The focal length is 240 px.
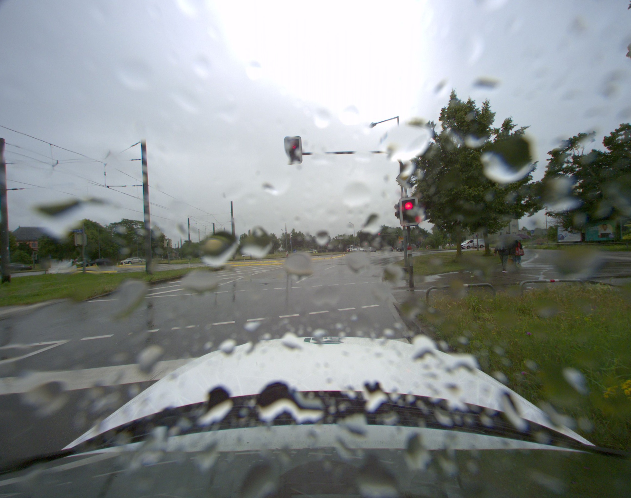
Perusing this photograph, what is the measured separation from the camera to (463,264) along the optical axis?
52.3 feet

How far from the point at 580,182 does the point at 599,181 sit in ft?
22.9

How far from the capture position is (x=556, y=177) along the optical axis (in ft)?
120

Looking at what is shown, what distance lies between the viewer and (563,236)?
3792 cm

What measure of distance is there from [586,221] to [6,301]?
53486 mm

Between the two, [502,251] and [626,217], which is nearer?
[502,251]

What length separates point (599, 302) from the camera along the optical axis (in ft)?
13.6

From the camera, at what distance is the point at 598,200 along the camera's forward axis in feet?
111

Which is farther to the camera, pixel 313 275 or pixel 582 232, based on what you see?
pixel 582 232

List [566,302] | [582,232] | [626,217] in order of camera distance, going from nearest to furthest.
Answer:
[566,302]
[626,217]
[582,232]

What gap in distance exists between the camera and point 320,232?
45936 millimetres

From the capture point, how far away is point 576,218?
112ft

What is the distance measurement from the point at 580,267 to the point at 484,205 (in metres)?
5.40

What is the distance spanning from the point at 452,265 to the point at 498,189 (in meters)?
4.97

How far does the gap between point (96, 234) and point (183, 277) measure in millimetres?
84812

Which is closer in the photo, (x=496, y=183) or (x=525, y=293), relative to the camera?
(x=525, y=293)

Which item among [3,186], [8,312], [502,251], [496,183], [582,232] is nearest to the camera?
[8,312]

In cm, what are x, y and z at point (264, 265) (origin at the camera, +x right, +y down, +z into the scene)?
(-497, 162, 2137)

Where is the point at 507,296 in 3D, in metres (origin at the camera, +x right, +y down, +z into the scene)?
(4.20, 1.07, 5.28)

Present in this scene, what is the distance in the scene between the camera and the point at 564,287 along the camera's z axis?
205 inches

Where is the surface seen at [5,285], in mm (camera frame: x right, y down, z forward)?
(-18185, 2175, 13641)

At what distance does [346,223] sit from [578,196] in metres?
34.3

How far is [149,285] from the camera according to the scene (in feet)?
33.8
